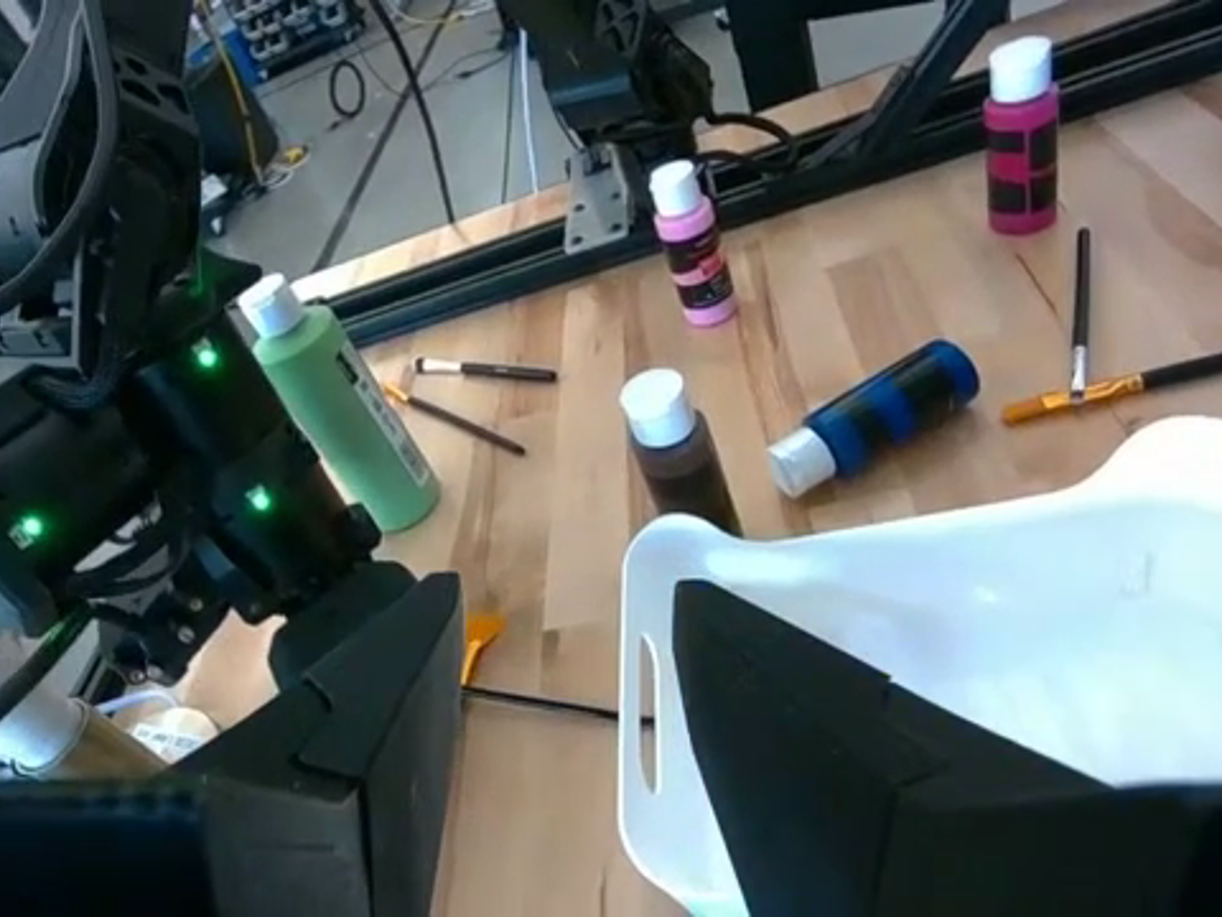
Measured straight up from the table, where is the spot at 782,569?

4.7 cm.

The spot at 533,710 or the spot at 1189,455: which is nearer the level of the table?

The spot at 533,710.

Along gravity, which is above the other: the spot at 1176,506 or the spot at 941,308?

The spot at 1176,506.

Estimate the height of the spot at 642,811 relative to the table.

8.2 cm.

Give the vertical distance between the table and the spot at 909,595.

2.6 cm.

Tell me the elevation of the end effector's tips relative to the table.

22.7 cm.

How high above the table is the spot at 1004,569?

3.3 cm.

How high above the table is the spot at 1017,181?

3.3 cm.

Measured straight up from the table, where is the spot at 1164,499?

6.0 cm.

